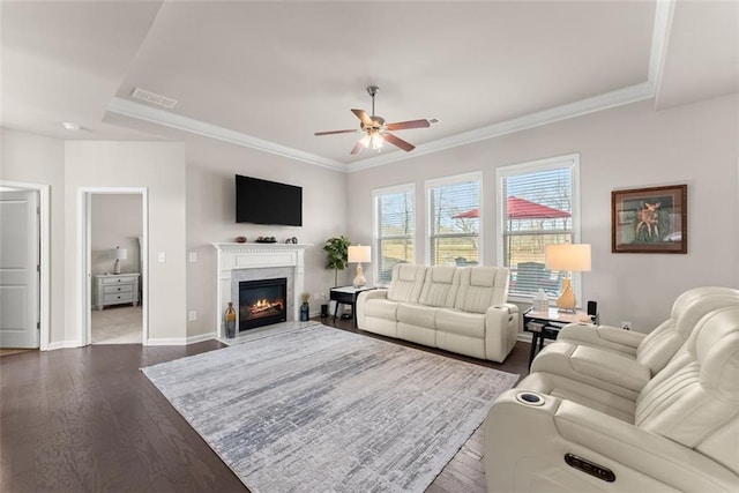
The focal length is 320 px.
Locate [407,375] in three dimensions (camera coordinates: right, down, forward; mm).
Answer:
(372, 1282, 3129)

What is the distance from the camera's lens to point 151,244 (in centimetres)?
420

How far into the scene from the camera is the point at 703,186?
3145mm

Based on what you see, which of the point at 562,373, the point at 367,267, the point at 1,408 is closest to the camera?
the point at 562,373

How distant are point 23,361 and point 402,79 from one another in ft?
16.9

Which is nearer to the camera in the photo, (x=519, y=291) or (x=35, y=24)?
(x=35, y=24)

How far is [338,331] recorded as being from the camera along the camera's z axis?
15.6ft

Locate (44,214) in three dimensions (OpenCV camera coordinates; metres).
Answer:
(-4.03, -0.40, 3.91)

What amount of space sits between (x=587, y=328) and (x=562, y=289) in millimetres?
1160

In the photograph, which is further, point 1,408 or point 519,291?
point 519,291

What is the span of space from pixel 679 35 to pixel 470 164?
2714 millimetres

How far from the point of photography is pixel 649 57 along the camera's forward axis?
2.86 m

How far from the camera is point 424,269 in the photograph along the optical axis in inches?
191

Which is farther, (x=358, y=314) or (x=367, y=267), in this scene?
(x=367, y=267)

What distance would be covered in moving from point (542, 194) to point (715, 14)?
238 centimetres

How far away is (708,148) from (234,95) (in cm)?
494

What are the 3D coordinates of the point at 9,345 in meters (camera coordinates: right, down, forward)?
(-4.52, 1.25, 3.96)

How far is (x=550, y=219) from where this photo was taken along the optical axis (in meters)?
4.16

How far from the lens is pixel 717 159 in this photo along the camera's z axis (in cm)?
308

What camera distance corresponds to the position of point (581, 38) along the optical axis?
2.60 m

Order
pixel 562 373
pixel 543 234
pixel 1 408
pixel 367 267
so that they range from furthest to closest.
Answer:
1. pixel 367 267
2. pixel 543 234
3. pixel 1 408
4. pixel 562 373

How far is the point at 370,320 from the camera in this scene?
4703 millimetres

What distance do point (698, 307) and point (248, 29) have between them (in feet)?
11.4
